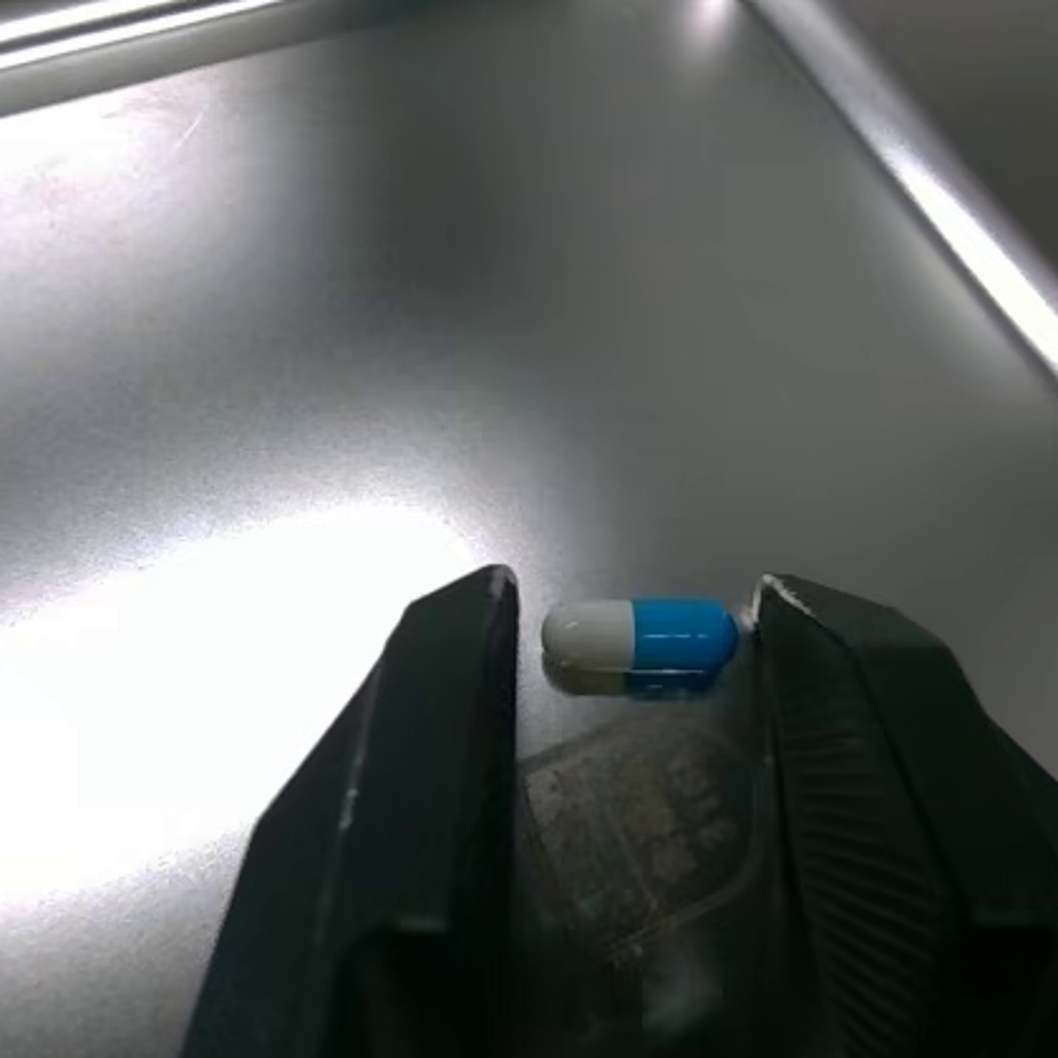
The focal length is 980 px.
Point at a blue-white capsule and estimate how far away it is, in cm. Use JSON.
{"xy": [648, 633], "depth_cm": 10.0}
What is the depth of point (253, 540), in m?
0.104
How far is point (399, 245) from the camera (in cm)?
12.2
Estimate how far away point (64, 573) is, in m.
0.101
